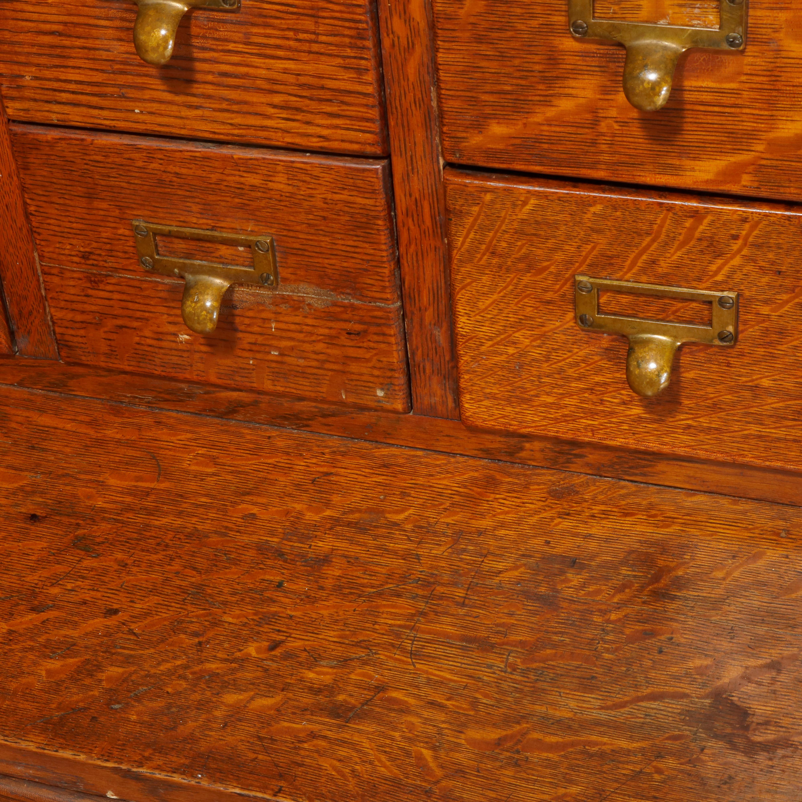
Q: How long is the brass label holder located at (654, 331) in actual size? Use centimetres. Leave out the unit.
A: 6.7
Q: I'm wondering whether the teardrop brass knob located at (650, 73) is less wide than 3.2 centimeters. Write 1 for yes and 0 for no.
A: 1
Q: The teardrop brass knob located at (650, 73) and the brass label holder located at (654, 331): distance? Use centimetres. Leave out the unit.
A: 12.1
Q: distance camera the quarter sawn oak panel located at (232, 196)
Use centimetres. Leave out the unit.
A: 83.6
